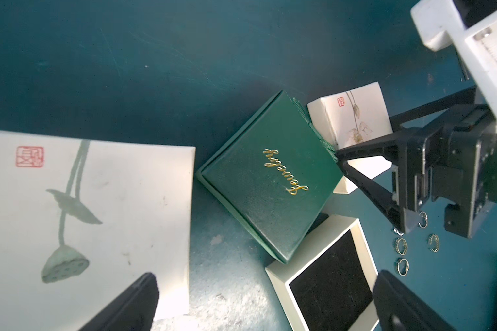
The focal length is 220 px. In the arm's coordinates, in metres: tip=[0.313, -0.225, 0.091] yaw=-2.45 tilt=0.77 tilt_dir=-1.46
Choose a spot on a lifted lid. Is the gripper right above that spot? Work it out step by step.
Lifted lid: at (81, 211)
Spot straight below the gripper: (217, 233)
Gap right in the picture ≈ -0.075 m
Gap up in the picture ≈ 0.024 m
Picture right, in the arm's axes = (cos(yaw), sin(yaw)) = (cos(-2.45), sin(-2.45)) = (-0.770, -0.638)
Picture up, in the arm's axes = (-sin(yaw), cos(yaw)) = (0.638, -0.770)
Move = gap right · picture right + gap up · picture up = -0.075 · (-0.770, -0.638) + 0.024 · (0.638, -0.770) = (0.073, 0.029) m
New position = tip + move = (0.313, -0.225) + (0.073, 0.029) = (0.386, -0.196) m
Length of the move = √(0.073² + 0.029²) = 0.079 m
Lined up (within 0.02 m)? 0.079 ≥ 0.02, so no
